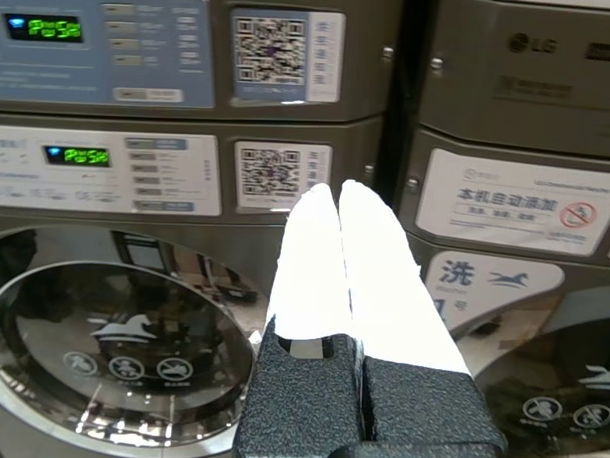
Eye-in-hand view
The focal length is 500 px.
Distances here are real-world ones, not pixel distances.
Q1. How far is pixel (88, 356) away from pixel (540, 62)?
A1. About 73.6 centimetres, straight-line.

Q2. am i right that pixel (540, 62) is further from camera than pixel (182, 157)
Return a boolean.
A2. false

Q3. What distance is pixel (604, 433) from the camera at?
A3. Close to 82.3 centimetres.

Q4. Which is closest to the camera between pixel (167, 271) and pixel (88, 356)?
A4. Pixel (167, 271), it seems.

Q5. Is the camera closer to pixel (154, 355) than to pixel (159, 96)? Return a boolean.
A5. false

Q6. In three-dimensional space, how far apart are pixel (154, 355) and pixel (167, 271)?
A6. It comes to 19.2 centimetres.

